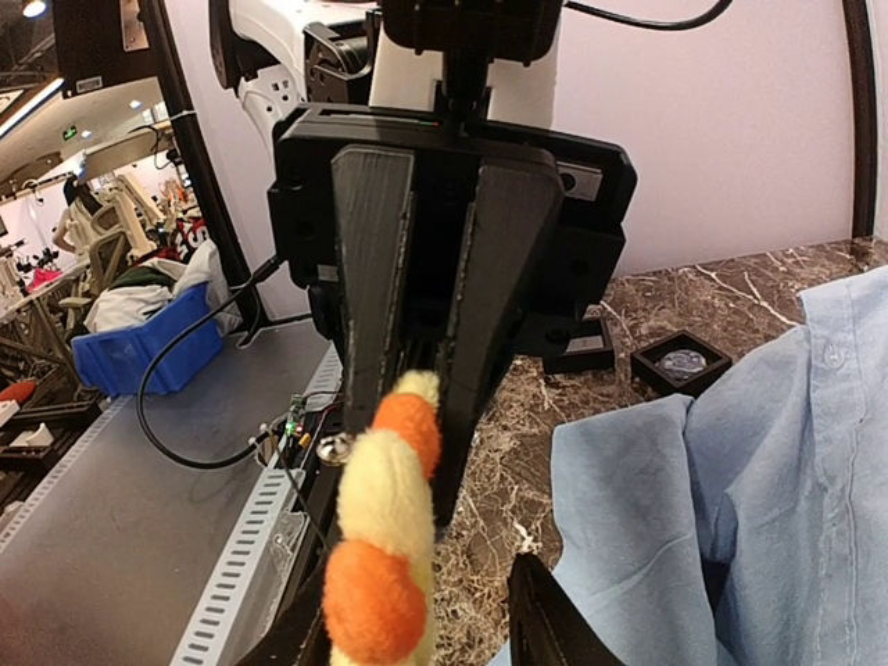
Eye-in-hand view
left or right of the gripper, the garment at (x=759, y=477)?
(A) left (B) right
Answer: (B) right
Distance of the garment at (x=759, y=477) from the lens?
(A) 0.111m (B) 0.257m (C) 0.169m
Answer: (C) 0.169m
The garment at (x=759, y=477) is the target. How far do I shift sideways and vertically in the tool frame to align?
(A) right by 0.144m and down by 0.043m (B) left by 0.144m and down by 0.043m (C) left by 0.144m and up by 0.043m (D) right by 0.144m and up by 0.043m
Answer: (A) right by 0.144m and down by 0.043m
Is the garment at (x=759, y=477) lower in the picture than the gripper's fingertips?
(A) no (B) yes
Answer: (A) no
